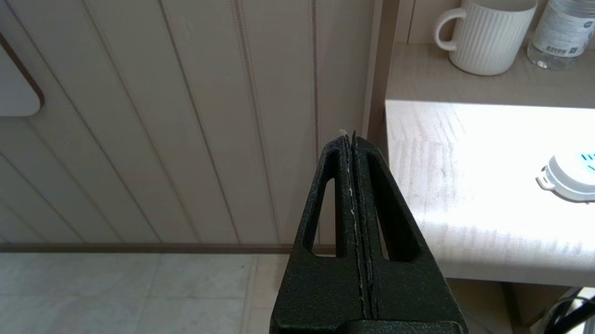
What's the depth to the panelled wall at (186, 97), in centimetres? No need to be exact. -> 71 centimetres.
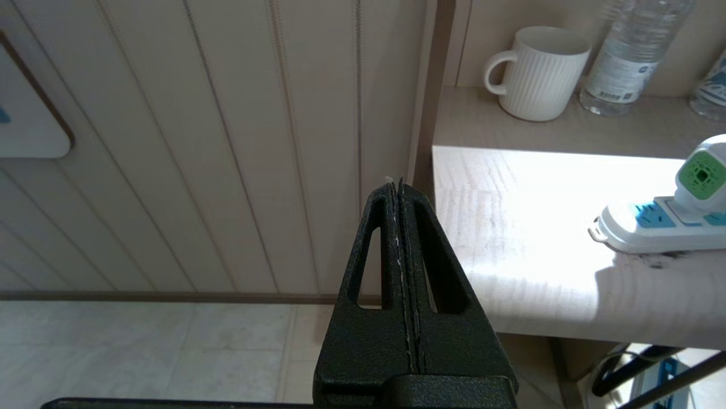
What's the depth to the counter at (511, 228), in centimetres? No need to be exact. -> 38 centimetres.
